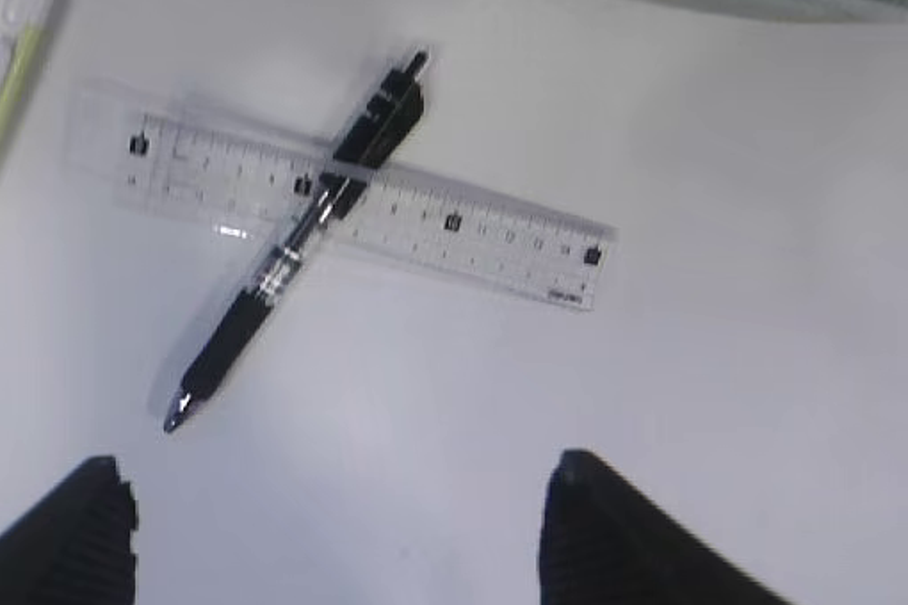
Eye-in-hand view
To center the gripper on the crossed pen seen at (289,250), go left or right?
left
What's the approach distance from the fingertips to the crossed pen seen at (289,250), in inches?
6.1 in
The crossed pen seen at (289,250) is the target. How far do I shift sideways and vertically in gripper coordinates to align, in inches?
left: 0.4 in, down: 1.1 in
